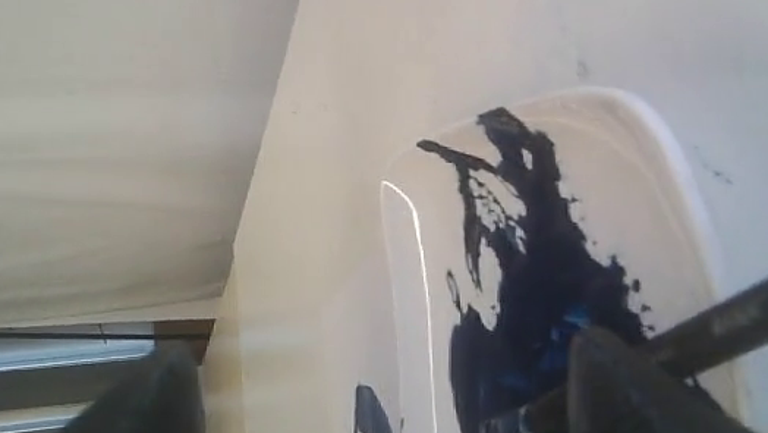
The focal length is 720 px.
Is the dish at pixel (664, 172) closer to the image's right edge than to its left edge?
yes
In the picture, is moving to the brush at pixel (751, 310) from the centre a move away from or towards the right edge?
towards
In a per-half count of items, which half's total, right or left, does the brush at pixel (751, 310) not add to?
left
